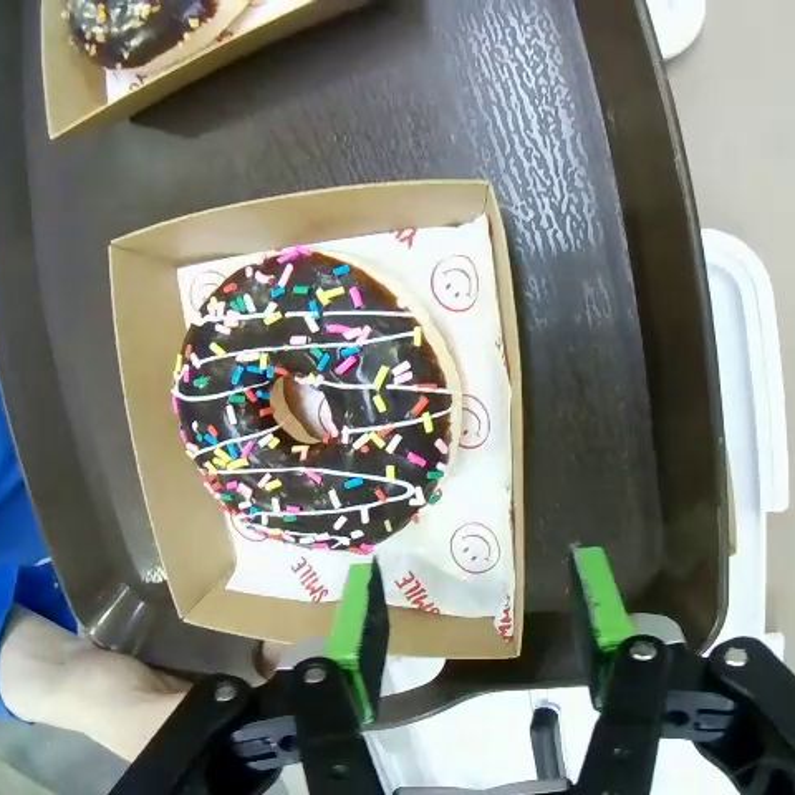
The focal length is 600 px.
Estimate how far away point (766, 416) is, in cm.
33.2
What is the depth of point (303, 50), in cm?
17.7
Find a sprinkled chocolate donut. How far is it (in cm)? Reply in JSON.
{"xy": [302, 315], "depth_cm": 16.2}
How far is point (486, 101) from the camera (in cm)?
17.2
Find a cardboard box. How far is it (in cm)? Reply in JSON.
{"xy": [192, 537], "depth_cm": 21.5}
